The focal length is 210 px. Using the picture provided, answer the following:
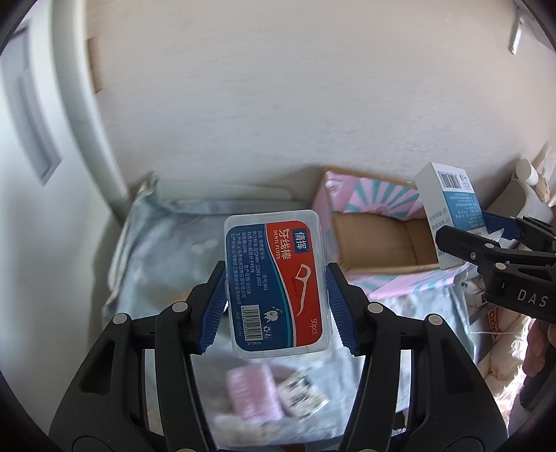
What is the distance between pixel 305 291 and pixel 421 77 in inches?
13.08

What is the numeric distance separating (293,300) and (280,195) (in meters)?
0.308

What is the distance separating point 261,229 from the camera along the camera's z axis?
0.118 meters

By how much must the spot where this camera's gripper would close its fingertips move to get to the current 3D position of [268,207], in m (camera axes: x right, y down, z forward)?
(-0.015, -0.067, 0.256)

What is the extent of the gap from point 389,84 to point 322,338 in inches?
13.13

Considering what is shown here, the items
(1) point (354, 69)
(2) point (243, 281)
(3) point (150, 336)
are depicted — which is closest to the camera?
(3) point (150, 336)

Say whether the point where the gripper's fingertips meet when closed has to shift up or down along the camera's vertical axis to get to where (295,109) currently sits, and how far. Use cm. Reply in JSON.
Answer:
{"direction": "up", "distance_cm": 20.2}

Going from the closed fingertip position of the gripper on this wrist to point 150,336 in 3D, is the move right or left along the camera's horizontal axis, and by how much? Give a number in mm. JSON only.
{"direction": "left", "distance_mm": 47}

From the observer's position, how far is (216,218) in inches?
14.55

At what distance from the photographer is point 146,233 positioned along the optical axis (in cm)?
34.3

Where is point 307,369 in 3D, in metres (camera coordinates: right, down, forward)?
(0.043, 0.202, 0.249)

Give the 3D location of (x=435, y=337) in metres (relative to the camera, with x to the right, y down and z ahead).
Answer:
(0.057, 0.041, 0.054)

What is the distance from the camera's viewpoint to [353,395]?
0.223m

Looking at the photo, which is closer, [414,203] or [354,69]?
[354,69]

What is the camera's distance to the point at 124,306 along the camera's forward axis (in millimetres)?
257

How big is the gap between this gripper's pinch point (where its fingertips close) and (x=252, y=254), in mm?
29

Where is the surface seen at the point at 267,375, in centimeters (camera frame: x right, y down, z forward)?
(-1.2, 18.7, 21.9)

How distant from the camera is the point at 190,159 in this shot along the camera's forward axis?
33.9cm

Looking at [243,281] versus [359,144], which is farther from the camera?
[359,144]

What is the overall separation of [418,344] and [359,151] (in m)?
0.333

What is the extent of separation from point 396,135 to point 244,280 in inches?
13.33

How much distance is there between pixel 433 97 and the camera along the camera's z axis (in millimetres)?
217

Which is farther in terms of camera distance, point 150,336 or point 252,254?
point 252,254

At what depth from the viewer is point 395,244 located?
382 mm

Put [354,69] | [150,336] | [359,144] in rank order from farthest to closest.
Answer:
[359,144], [354,69], [150,336]

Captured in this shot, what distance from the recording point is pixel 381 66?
218 mm

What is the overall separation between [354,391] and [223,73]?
488 mm
